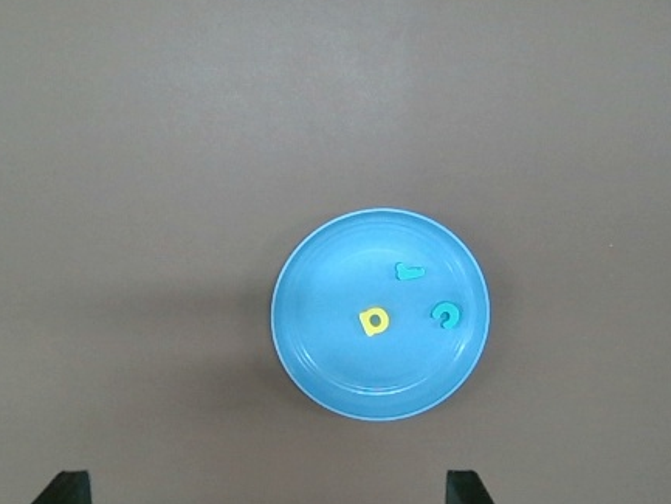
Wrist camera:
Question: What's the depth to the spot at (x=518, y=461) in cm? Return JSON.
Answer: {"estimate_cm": 59.9}

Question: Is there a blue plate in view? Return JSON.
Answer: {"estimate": true}

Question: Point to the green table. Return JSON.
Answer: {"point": null}

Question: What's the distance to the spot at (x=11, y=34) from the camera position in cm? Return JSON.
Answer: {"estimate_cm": 51.7}

